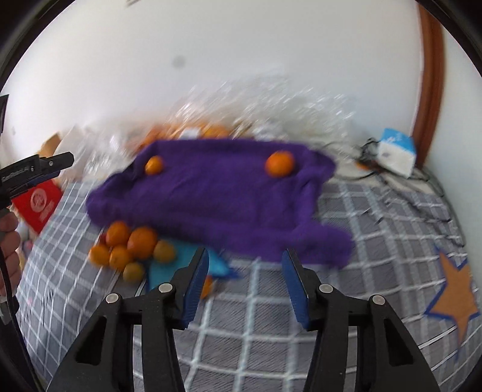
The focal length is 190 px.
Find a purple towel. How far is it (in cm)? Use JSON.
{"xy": [213, 195], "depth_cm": 27.3}
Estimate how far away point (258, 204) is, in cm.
25.0
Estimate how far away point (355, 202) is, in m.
0.240
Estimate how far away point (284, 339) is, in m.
0.134
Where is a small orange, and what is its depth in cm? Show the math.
Pixel: (280, 165)
Edge pixels: (265, 164), (294, 164)
Size in pixels = 294 - 265 = 29 px
Actual size: about 4.6 cm
Depth = focal length * actual size / size in pixels = 190 * 4.6 / 29 = 30.1 cm
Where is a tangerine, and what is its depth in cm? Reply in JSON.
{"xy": [117, 233], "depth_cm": 20.5}
